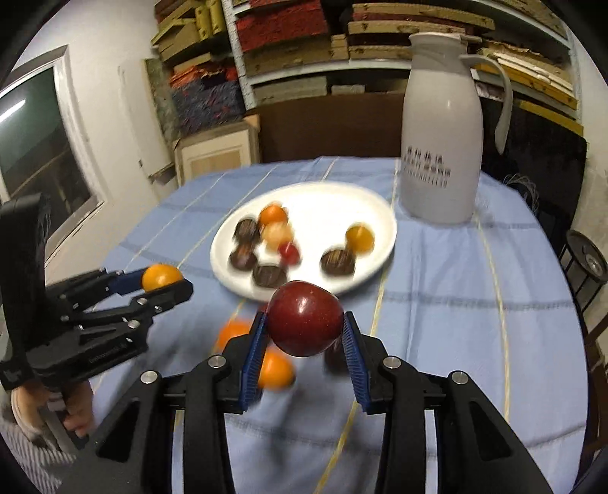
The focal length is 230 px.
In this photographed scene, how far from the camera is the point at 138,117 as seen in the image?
96.0 centimetres

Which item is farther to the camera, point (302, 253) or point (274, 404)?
point (302, 253)

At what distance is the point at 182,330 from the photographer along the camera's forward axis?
25.8cm

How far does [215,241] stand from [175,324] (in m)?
0.132

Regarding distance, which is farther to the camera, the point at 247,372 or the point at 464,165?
the point at 464,165

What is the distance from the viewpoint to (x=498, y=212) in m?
0.315

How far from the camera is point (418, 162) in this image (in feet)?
0.956

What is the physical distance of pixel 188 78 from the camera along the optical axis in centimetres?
102.6

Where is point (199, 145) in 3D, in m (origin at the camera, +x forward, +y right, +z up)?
(1.196, -0.645, 0.691)

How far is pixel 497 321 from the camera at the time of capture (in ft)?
0.620

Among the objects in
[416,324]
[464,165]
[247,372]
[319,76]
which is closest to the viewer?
[247,372]

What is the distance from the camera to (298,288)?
0.113m

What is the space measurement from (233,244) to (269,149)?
98.2 cm

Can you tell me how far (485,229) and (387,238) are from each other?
0.191 metres

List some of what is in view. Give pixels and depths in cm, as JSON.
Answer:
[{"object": "white thermos jug", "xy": [442, 125], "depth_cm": 23.4}, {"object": "dark red plum", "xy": [304, 322], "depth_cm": 10.2}, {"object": "plate", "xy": [376, 212], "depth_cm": 33.2}]

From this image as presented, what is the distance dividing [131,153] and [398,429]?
5.264ft

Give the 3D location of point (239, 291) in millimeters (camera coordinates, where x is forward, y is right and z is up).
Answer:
(247, -72, -35)

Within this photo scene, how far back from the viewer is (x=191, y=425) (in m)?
0.044
